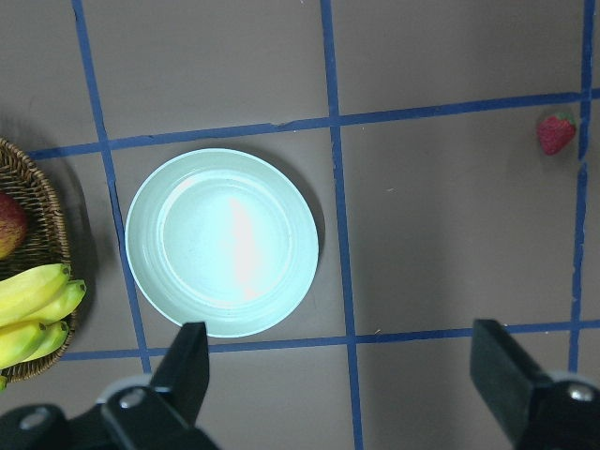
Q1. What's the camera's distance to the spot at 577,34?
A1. approximately 40.2 cm

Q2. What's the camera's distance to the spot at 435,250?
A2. approximately 45.5 cm

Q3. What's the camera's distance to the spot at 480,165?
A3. approximately 43.3 cm

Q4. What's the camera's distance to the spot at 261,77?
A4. approximately 42.6 cm

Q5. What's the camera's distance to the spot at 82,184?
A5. approximately 46.1 cm

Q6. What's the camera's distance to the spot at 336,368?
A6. approximately 49.2 cm

